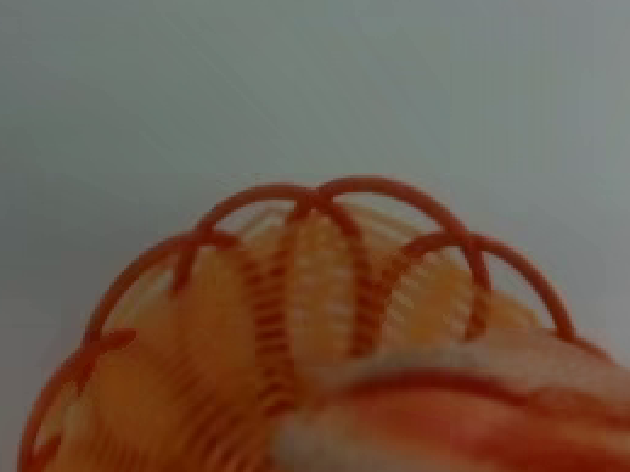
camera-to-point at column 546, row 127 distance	373 millimetres
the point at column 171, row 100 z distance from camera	349 millimetres
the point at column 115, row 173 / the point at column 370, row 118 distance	66 millimetres
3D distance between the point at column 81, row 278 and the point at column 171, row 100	51 millimetres
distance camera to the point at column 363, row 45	368 millimetres
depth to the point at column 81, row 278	327 millimetres
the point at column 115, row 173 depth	338 millimetres
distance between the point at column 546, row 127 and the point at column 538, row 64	18 millimetres
